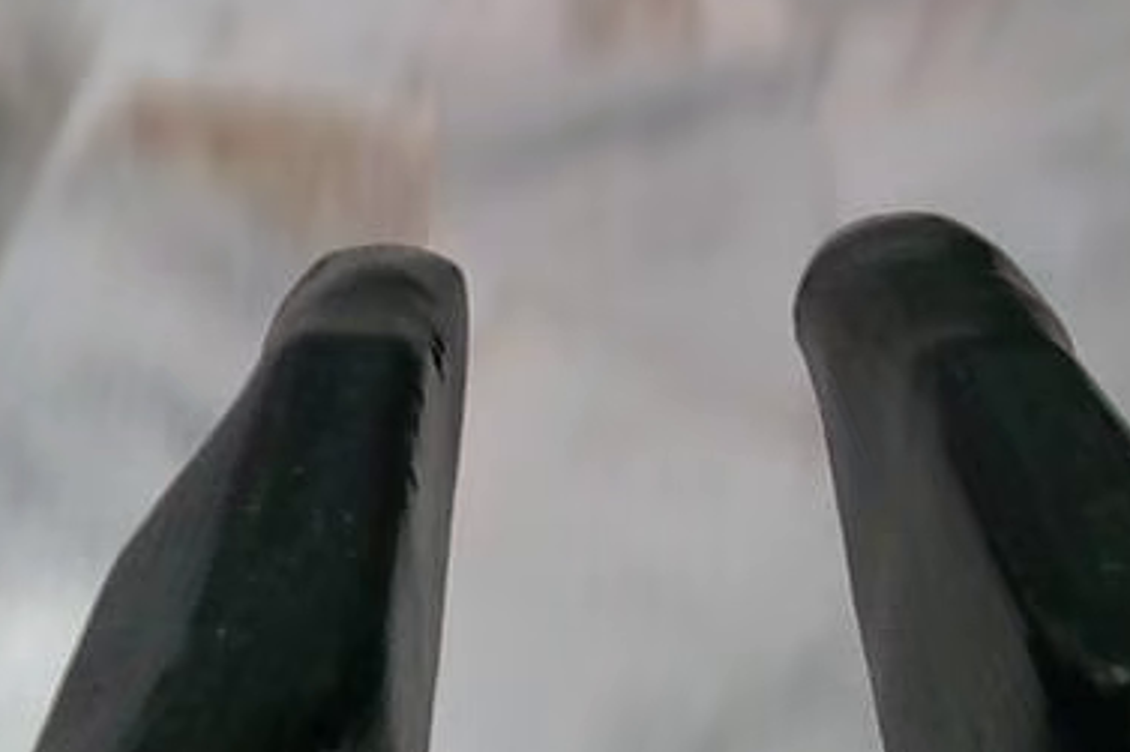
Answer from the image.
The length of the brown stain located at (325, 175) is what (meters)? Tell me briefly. I'd guess 0.255m.
